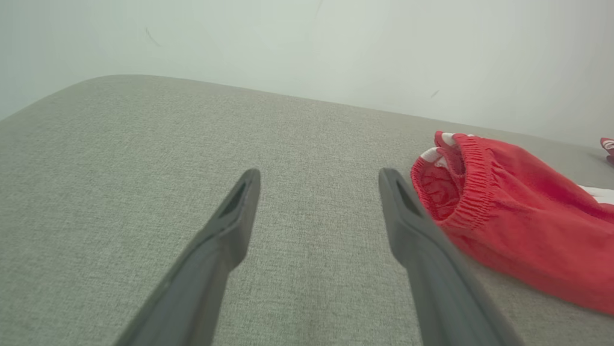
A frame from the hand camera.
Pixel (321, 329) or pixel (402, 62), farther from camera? pixel (402, 62)
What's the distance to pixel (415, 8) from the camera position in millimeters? about 522 mm
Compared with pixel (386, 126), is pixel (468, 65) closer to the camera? no
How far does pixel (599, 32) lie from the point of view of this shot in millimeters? about 526 mm
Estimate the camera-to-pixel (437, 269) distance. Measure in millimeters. about 66 mm
